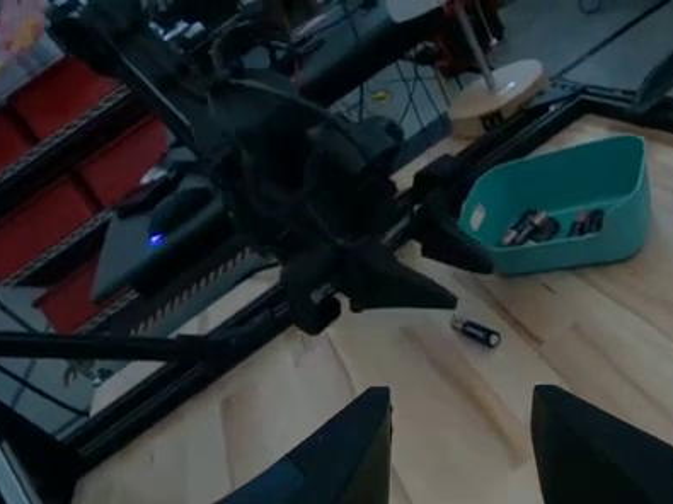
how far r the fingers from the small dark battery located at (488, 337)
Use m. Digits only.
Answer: 0.339
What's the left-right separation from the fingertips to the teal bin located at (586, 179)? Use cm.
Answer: right by 15.3
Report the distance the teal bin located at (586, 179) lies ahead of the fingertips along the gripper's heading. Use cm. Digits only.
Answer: 41.0
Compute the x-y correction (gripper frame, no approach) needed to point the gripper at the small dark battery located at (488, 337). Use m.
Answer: right by 0.056, down by 0.121
